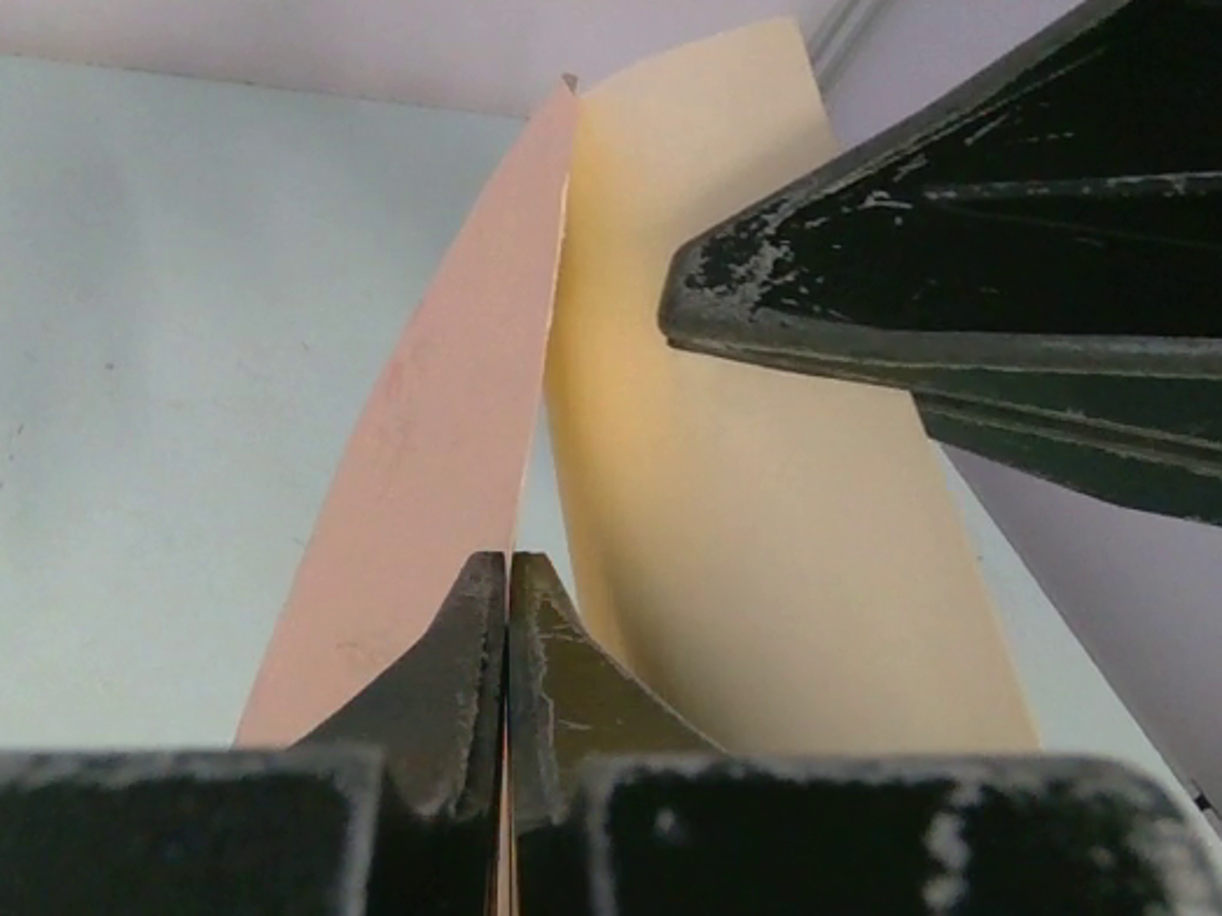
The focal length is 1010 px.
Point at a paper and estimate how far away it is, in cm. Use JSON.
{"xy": [774, 564], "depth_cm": 12.0}
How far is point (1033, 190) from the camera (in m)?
0.120
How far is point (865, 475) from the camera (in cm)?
11.9
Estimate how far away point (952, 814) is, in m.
0.033
